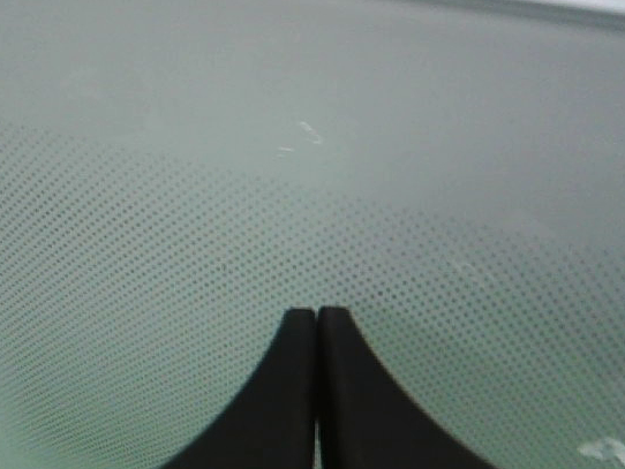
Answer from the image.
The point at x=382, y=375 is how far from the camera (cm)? roughly 9.1 centimeters
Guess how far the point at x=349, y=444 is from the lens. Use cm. roughly 7.2 centimeters
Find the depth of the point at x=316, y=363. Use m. roughly 0.098 meters
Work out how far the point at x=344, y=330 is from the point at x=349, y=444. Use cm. roughly 3.4 centimeters
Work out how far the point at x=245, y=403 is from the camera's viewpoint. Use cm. roughly 8.3 centimeters
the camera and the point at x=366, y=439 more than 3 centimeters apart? yes
